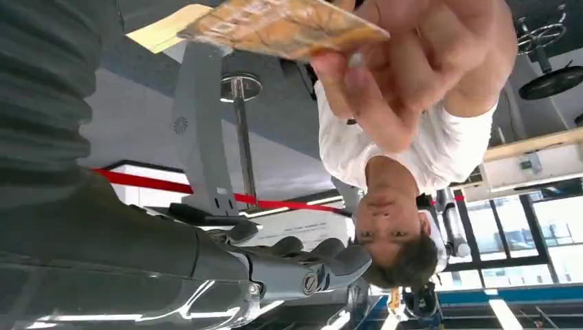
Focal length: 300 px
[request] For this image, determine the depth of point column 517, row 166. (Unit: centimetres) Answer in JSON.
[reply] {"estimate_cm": 225.2}
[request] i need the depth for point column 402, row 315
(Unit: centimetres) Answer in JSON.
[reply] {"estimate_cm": 181.3}
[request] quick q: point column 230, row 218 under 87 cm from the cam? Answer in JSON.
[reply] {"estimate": false}
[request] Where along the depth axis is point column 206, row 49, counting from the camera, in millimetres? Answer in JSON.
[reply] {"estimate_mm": 1585}
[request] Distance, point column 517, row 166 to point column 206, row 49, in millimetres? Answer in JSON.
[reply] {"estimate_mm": 2363}
